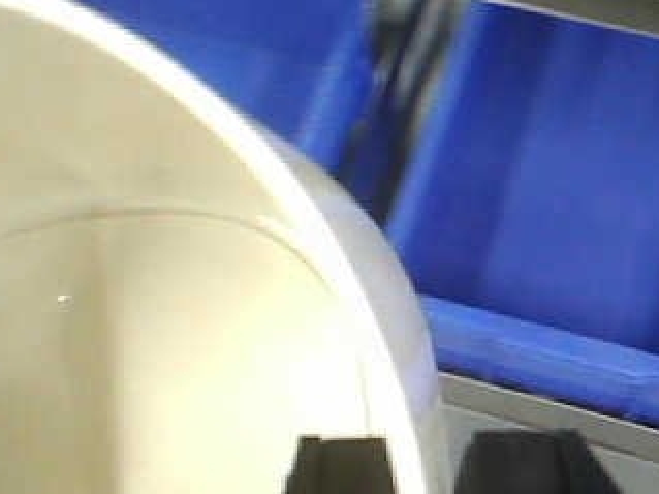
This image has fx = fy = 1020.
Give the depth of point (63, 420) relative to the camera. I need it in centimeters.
17.8 centimeters
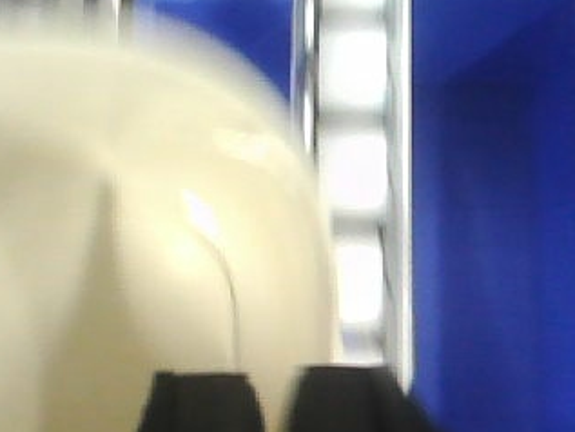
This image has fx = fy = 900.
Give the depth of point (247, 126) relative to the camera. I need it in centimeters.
20.7 centimeters
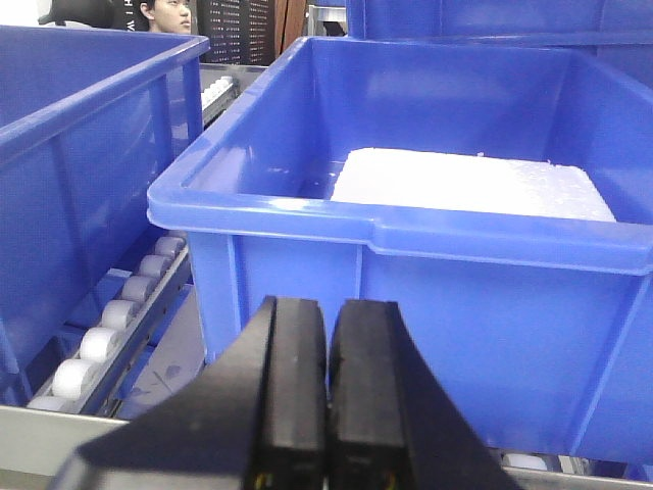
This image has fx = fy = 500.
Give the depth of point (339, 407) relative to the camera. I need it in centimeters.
8.1 centimeters
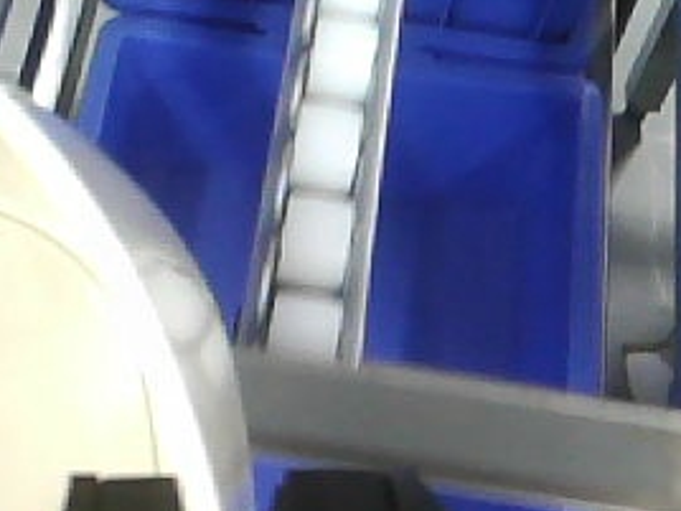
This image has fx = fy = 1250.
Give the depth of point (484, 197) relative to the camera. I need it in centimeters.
99.4 centimeters
